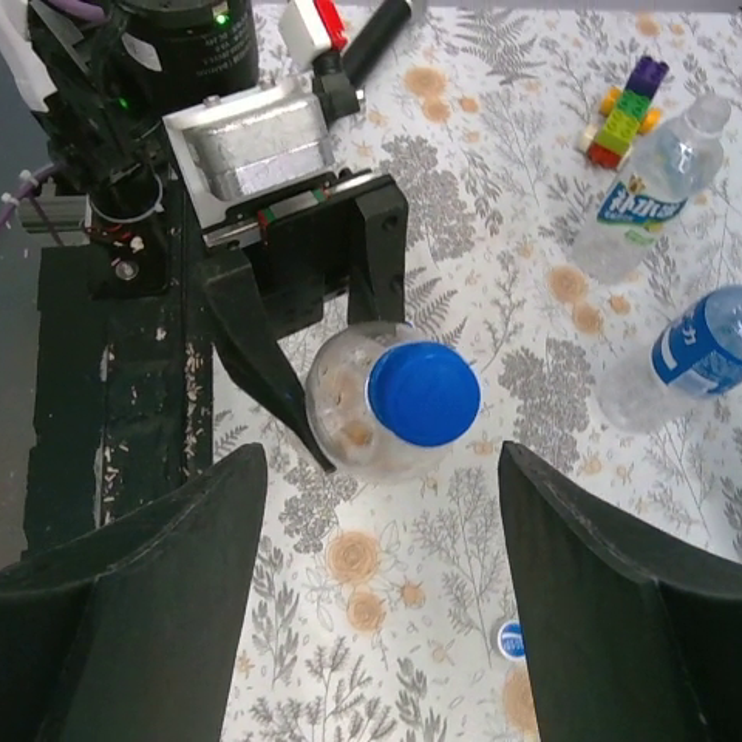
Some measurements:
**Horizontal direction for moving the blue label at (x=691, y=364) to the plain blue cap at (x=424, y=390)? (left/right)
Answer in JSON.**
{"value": "left"}

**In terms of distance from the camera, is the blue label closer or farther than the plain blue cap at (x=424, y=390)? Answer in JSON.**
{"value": "farther"}

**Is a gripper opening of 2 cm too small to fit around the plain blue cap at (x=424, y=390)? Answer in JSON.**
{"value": true}

